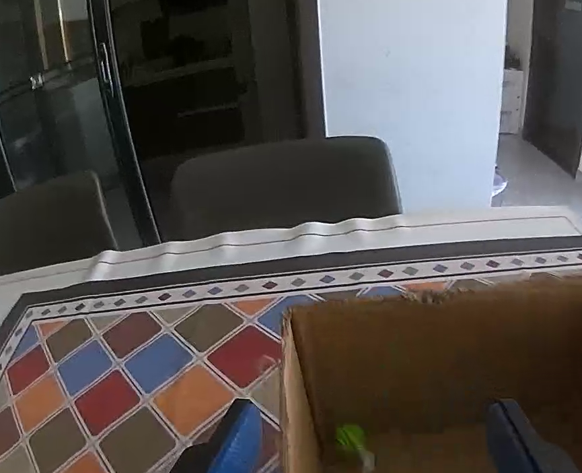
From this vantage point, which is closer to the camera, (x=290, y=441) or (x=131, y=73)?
(x=290, y=441)

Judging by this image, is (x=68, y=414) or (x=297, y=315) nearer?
(x=297, y=315)

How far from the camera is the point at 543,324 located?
0.774ft

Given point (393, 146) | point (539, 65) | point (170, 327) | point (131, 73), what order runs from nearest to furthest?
point (170, 327) < point (393, 146) < point (539, 65) < point (131, 73)

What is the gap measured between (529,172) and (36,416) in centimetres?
288.1

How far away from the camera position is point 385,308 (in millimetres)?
234

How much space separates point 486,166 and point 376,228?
0.955m

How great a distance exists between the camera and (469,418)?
0.927 ft

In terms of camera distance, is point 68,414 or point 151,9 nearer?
point 68,414

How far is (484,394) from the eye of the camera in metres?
0.270

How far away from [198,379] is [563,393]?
344 millimetres

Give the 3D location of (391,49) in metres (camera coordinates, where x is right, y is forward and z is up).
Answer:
(0.280, 1.157, 0.583)

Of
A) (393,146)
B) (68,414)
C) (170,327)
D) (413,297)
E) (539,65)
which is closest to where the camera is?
(413,297)

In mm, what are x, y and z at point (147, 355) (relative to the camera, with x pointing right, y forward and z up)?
(-167, 437, -127)

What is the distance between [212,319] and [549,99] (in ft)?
10.750

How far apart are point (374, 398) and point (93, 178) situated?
2.299ft

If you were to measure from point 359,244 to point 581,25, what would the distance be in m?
2.790

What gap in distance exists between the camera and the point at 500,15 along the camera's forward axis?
3.491ft

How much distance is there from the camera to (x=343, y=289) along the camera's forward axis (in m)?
0.485

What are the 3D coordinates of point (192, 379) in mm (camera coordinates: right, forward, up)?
(-104, 395, -140)

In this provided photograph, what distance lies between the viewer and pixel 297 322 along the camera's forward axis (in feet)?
0.787

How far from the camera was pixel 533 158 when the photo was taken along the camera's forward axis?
267.5 centimetres

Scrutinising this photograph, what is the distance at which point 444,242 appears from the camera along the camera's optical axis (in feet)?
1.781
